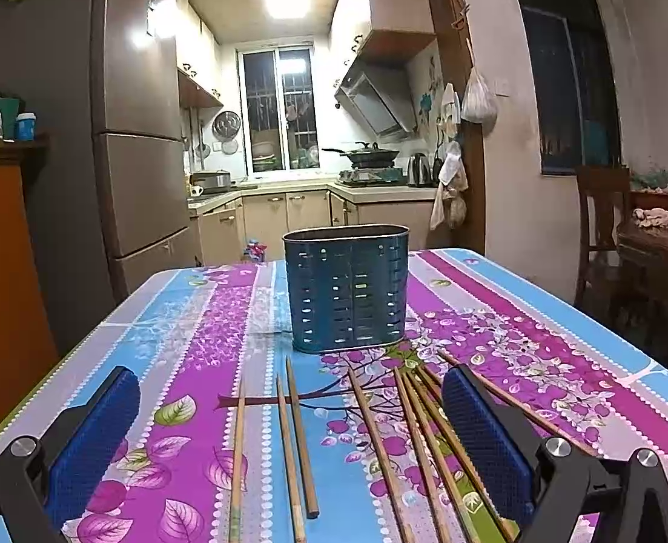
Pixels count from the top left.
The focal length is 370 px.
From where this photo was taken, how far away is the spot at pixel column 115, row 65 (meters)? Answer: 0.796 m
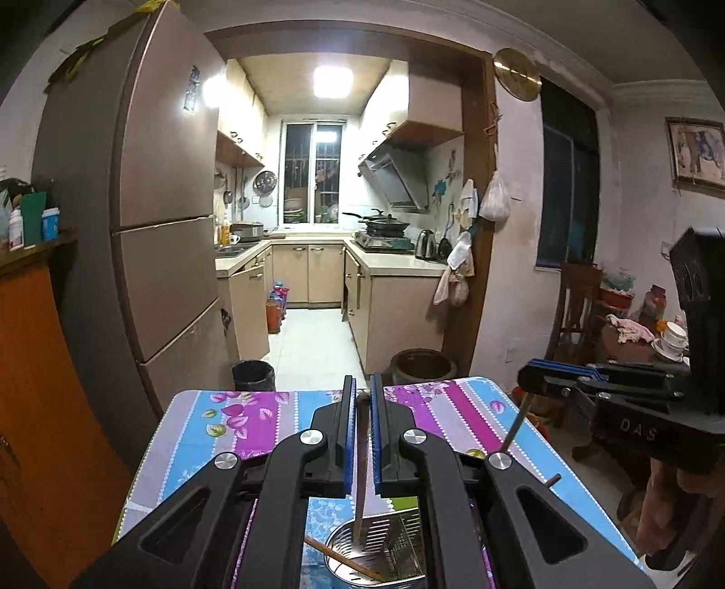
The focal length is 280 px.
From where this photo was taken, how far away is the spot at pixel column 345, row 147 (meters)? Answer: 3.033 m
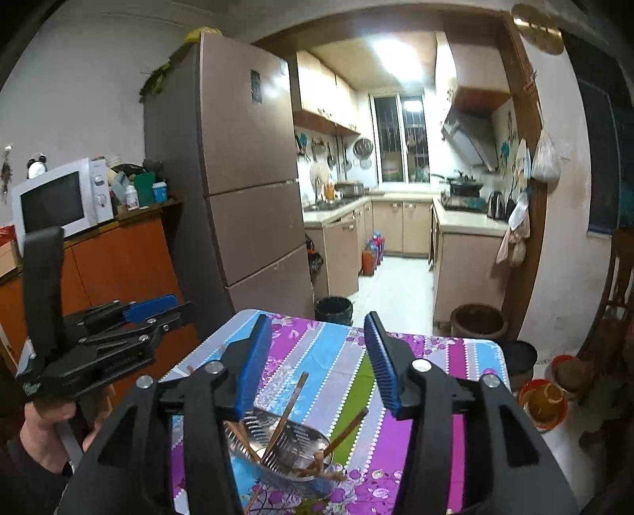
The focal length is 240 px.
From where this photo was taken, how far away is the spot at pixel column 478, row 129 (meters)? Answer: 1.440 m
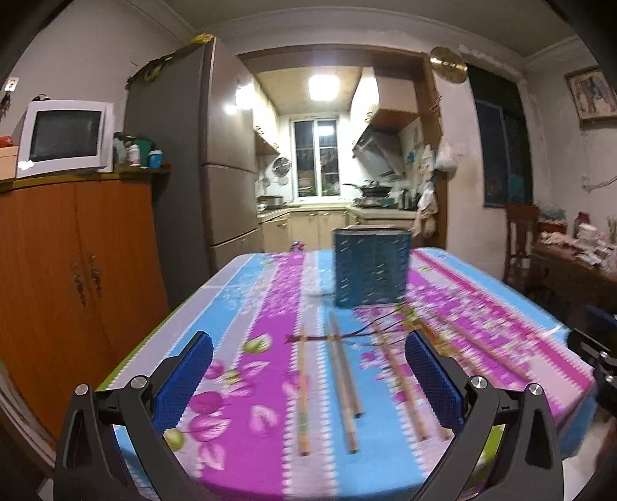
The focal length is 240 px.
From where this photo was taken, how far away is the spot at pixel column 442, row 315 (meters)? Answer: 0.371 m
